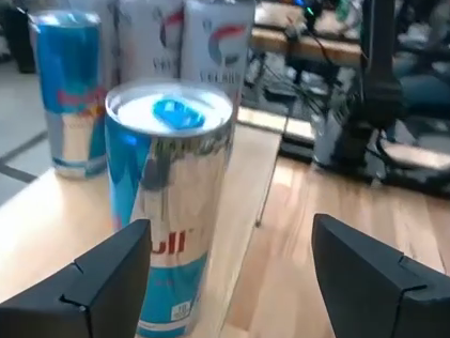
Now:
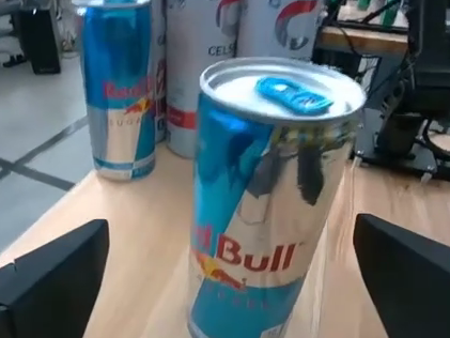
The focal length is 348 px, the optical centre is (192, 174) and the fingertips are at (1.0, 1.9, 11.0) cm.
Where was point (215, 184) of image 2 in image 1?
[120, 183]
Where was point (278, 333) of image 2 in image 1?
[189, 308]
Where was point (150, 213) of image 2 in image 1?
[100, 206]
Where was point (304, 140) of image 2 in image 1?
[180, 149]
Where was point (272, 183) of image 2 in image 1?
[163, 183]
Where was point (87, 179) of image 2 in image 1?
[44, 176]
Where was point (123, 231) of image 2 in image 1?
[72, 222]
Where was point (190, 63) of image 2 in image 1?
[137, 75]
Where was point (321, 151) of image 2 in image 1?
[196, 157]
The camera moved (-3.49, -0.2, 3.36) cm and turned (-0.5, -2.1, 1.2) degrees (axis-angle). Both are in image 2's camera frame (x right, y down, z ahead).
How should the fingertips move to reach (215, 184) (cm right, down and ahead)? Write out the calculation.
Match in image 1: (120, 183)
Lens distortion: small
With the camera's turn undone = (120, 183) rotated by (0.5, 2.1, -1.2) degrees = (133, 181)
Parallax in x = 133 - 215 = -82 px
Pixels from centre = 133 - 192 = -59 px
Depth = (focal length * move right - pixels from centre * move ahead) / parallax = (348 * (-3.49) - (-59) * 3.36) / (-82) = (-1214.52 - (-198.24)) / (-82) = -1016.28 / (-82) = 12.4 cm
Right of the camera = (x - centre x) * depth / focal length = (215 - 192) * 12.4 / 348 = 0.8 cm
Down from the camera = (y - centre y) * depth / focal length = (184 - 174) * 12.4 / 348 = 0.4 cm
From the fingertips = (right, down, depth) - fingertips = (0.8, 0.4, 12.4) - (1.0, 1.9, 11.0) = (-0.2, -1.5, 1.4) cm
Is that point where the fingertips would close? no
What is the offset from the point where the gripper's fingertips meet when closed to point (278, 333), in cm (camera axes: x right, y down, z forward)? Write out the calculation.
Match in image 1: (189, 308)
Lens distortion: small
With the camera's turn undone = (189, 308) rotated by (0.5, 2.1, -1.2) degrees = (205, 304)
Parallax in x = 205 - 278 = -73 px
Pixels from centre = 205 - 192 = 13 px
Depth = (focal length * move right - pixels from centre * move ahead) / parallax = (348 * (-3.49) - 13 * 3.36) / (-73) = (-1214.52 - 43.68) / (-73) = -1258.2 / (-73) = 17.2 cm
Right of the camera = (x - centre x) * depth / focal length = (278 - 192) * 17.2 / 348 = 4.3 cm
Down from the camera = (y - centre y) * depth / focal length = (333 - 174) * 17.2 / 348 = 7.9 cm
From the fingertips = (right, down, depth) - fingertips = (4.3, 7.9, 17.2) - (1.0, 1.9, 11.0) = (3.3, 6.0, 6.2) cm
Is that point where the fingertips would close? no
